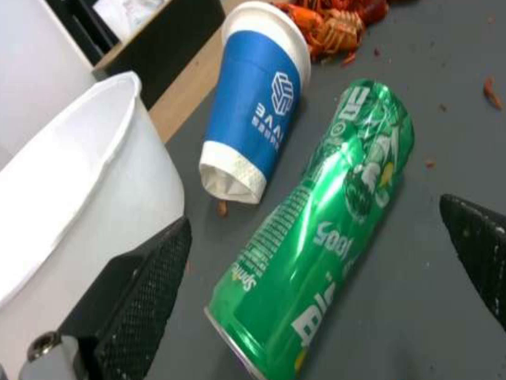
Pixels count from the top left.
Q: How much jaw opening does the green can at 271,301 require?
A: That'd be about 52mm.
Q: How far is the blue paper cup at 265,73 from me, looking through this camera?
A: The camera is 252mm from the blue paper cup at 265,73.
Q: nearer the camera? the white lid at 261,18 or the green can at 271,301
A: Pretty sure it's the green can.
